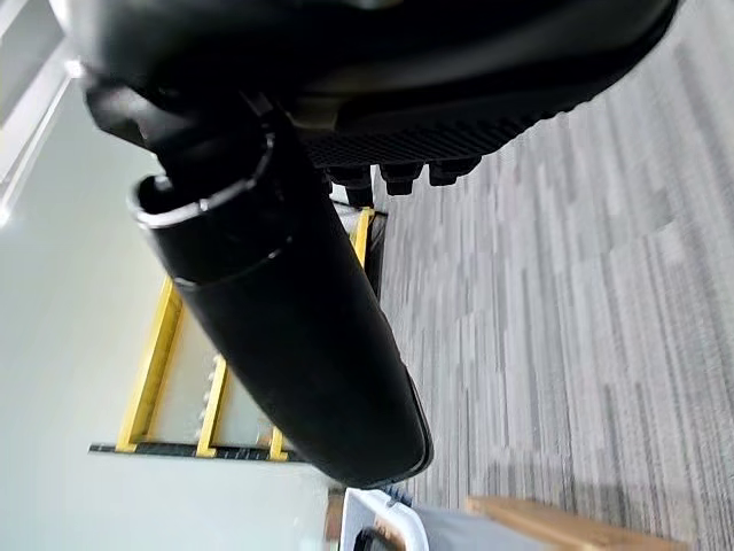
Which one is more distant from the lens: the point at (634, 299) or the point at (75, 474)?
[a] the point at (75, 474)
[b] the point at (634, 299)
a
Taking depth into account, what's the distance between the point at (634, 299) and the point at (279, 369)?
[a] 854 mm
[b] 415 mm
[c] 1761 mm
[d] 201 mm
a
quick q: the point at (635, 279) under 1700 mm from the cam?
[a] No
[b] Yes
b
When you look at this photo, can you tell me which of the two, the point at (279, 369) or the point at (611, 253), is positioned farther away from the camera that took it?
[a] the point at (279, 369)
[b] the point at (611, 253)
b
